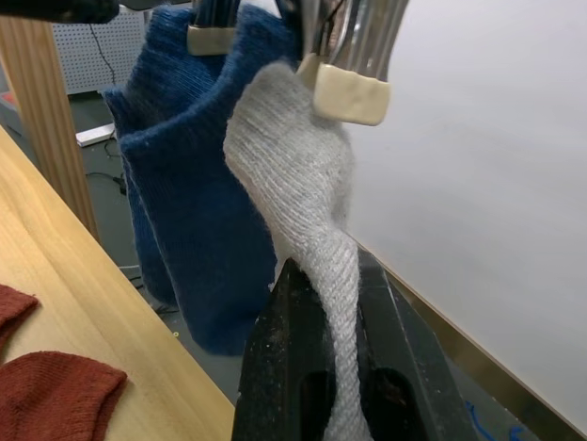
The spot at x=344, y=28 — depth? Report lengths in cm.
The depth is 7.9 cm.

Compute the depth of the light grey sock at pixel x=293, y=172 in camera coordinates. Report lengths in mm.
76 mm, roughly.

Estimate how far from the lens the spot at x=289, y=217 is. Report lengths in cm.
The spot at x=289, y=217 sits about 7.5 cm away.

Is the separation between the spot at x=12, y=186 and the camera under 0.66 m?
Yes.

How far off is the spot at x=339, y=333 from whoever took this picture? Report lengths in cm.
About 6.5 cm.

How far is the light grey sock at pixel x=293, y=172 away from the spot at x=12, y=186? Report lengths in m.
Somewhere around 0.342 m.

